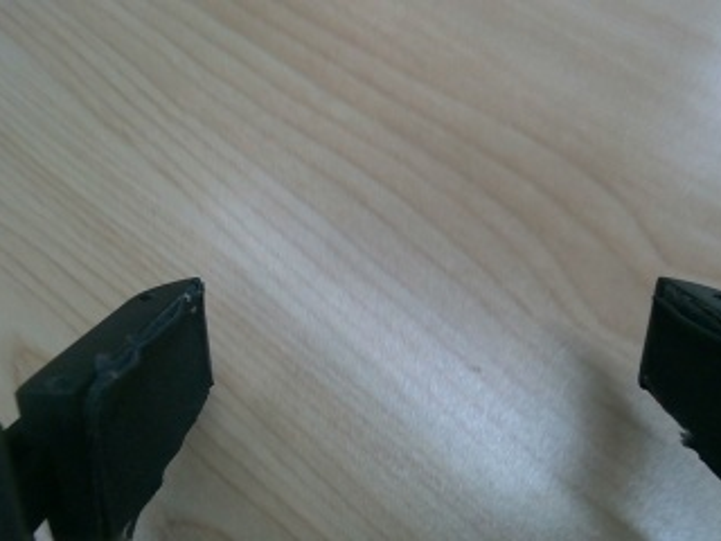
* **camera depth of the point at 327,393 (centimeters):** 11.1
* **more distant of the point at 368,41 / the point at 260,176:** point at 368,41
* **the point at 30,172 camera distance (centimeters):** 14.9
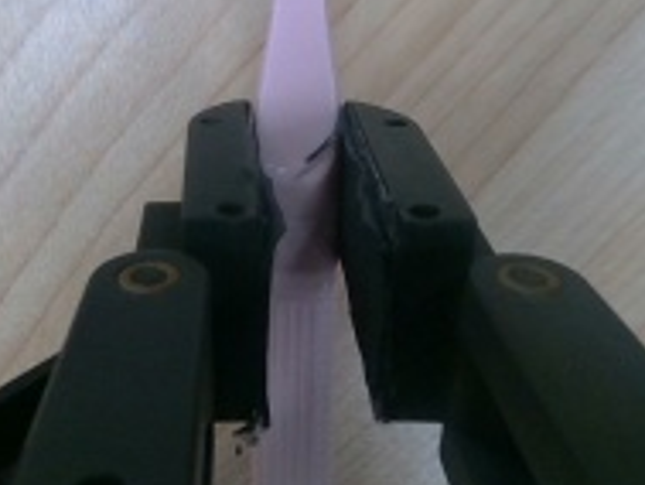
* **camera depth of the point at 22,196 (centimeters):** 12.8
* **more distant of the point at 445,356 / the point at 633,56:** point at 633,56
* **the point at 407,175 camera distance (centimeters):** 9.0
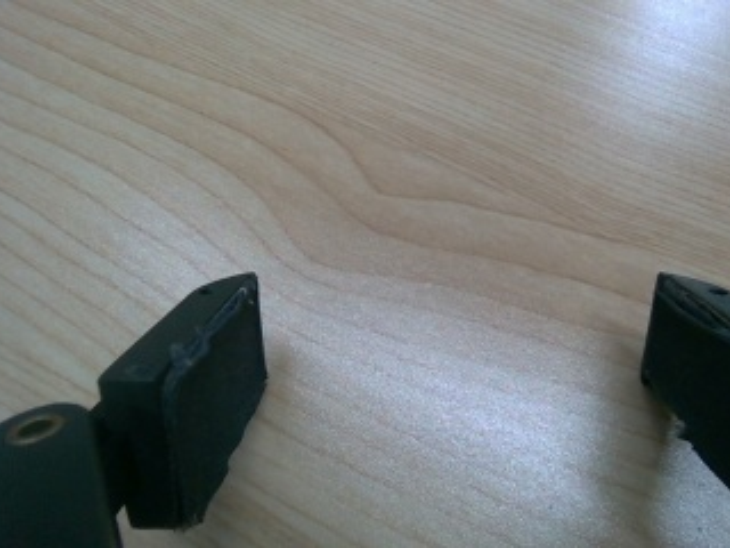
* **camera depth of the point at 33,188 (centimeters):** 13.6
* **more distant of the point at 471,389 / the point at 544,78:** point at 544,78
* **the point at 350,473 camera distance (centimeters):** 9.5
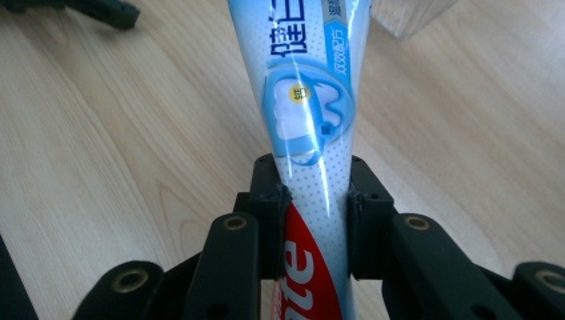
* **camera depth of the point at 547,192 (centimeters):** 17.0
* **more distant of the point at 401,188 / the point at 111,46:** point at 111,46
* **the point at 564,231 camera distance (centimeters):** 16.4
